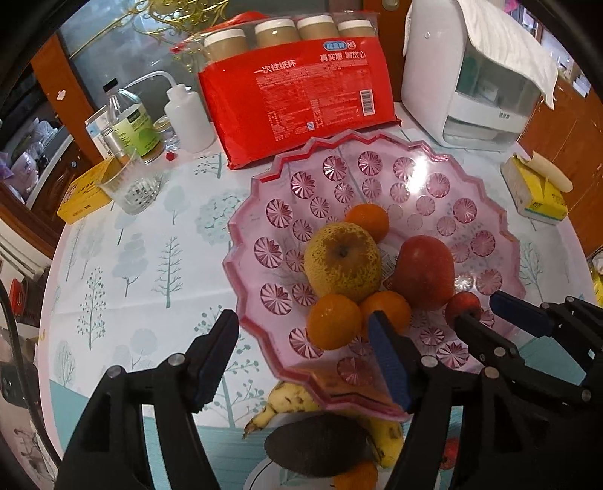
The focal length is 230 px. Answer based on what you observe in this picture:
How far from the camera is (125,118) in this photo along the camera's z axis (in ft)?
0.872

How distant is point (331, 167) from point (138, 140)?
0.362 metres

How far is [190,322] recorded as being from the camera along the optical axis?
8.75 inches

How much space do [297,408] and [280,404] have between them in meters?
0.015

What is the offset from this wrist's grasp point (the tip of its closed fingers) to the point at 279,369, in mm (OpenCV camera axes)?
(-13, 37, 3)

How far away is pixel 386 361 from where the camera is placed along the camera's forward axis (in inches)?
3.36

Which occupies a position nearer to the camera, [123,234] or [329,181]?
[329,181]

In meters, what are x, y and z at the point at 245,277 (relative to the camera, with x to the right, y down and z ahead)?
(-0.042, 0.017, 0.172)

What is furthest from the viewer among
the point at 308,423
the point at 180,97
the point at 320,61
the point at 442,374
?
the point at 180,97

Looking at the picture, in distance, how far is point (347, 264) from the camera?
6.74 inches

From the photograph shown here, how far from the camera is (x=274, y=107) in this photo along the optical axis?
9.81 inches

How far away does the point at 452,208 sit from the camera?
0.218m

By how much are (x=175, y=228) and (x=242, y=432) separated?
0.856 feet

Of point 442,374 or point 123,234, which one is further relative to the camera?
point 123,234

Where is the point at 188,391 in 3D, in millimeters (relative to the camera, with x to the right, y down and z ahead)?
(-35, 43, 58)

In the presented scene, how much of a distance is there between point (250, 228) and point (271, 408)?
16.0cm

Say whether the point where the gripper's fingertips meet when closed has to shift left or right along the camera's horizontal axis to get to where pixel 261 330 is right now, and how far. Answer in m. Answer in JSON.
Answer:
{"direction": "left", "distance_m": 0.026}

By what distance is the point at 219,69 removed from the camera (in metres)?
0.196

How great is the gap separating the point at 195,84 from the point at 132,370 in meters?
0.489

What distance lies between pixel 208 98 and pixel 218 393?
33.6 centimetres

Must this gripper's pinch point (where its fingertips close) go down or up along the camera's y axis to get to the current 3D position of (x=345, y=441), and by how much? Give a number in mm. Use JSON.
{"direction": "down", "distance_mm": 99}

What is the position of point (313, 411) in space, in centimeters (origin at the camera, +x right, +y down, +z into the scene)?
(1.1, 12.5, 15.6)

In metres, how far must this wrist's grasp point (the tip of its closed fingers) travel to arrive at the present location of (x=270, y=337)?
0.034

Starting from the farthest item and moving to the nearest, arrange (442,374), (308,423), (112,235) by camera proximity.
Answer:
(112,235), (308,423), (442,374)

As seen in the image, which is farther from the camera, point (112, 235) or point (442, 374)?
point (112, 235)

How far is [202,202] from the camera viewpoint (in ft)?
0.974

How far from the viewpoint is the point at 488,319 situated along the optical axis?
14.6cm
